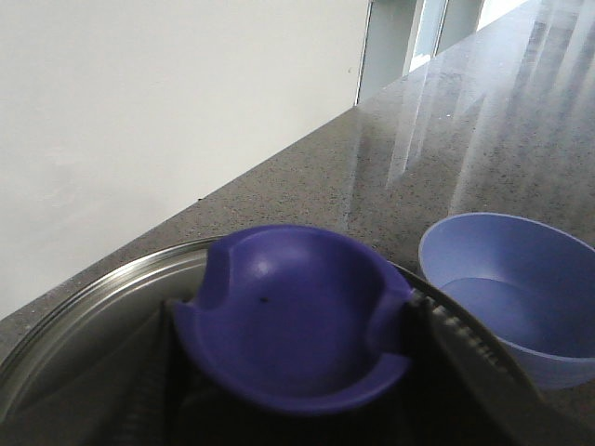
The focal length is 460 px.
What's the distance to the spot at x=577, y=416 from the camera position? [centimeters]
31.2 centimeters.

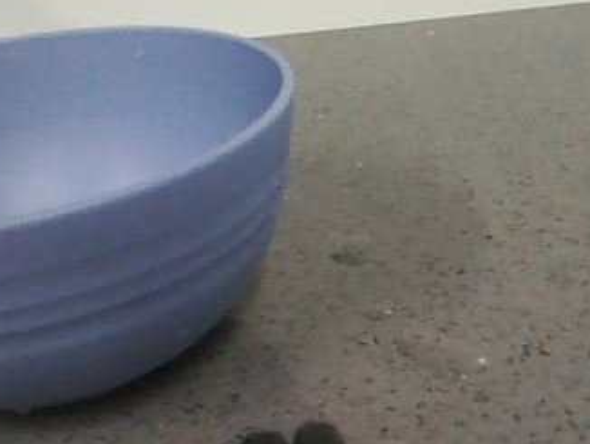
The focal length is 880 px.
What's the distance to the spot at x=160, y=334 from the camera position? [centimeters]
21.1 centimeters.

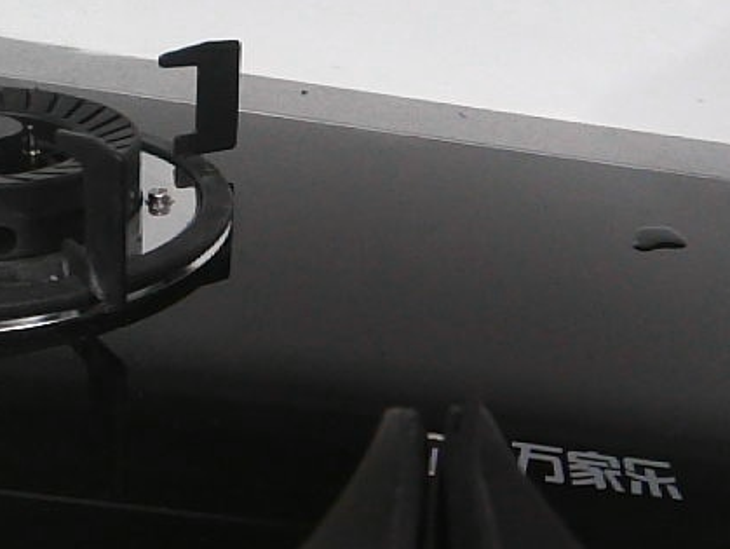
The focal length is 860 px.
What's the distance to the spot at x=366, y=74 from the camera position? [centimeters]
54.9 centimeters.

